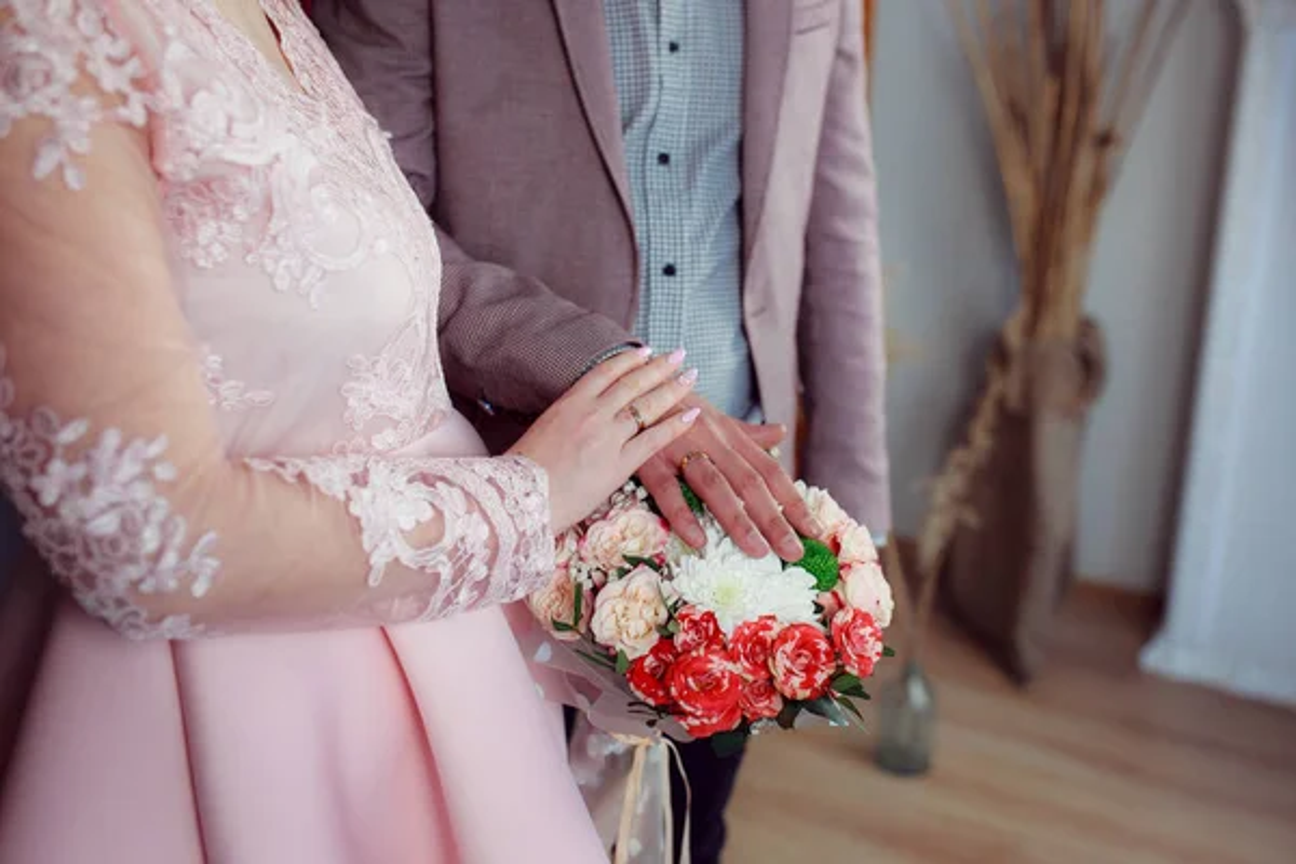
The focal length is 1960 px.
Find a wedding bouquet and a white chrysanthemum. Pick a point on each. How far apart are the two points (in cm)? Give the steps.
Wedding bouquet: at (718, 621), depth ≈ 144.6 cm
White chrysanthemum: at (744, 586), depth ≈ 145.8 cm
Gap across the image ≈ 3.2 cm
Depth gap = 145.8 − 144.6 = 1.2 cm
Total distance = √(gap across the image² + depth gap²) = √(3.2² + 1.2²) = 3.4 cm
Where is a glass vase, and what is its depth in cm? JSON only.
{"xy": [906, 722], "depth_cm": 292.6}
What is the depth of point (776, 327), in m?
1.974
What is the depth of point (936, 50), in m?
3.536
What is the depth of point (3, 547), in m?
1.555
